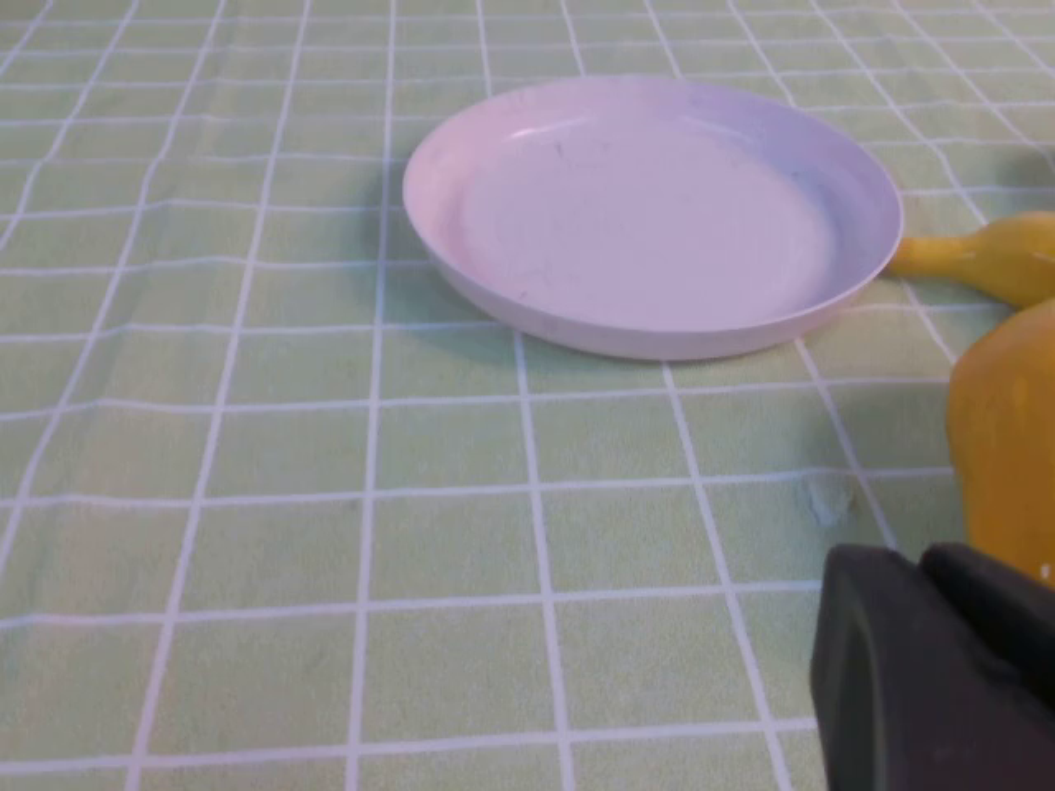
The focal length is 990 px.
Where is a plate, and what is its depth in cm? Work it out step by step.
Position in the image: (647, 218)
Edge pixels: (409, 219), (900, 219)
Apparent size = 900 - 409 = 491 px
Physical size ≈ 18.1 cm
Distance = focal length × physical size / apparent size = 990 × 18.1 / 491 = 36.5 cm
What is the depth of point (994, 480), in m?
0.247
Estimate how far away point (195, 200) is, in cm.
41.2
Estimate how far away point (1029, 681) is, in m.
0.081
